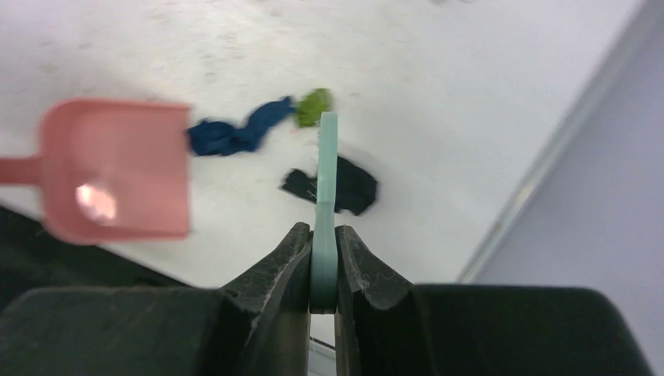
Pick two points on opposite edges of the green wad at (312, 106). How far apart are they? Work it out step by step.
Real size ≈ 4.8 cm
Edges: (296, 124), (328, 91)
Size in the image = √((328 − 296)² + (124 − 91)²) = 46 px
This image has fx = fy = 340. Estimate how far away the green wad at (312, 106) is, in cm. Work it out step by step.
Depth = focal length × real size / size in the image = 340 × 4.8 / 46 = 35.5 cm
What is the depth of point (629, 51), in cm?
38.1
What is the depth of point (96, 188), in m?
0.363
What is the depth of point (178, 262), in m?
0.392
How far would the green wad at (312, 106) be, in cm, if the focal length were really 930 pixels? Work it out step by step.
Depth = focal length × real size / size in the image = 930 × 4.8 / 46 = 97.0 cm
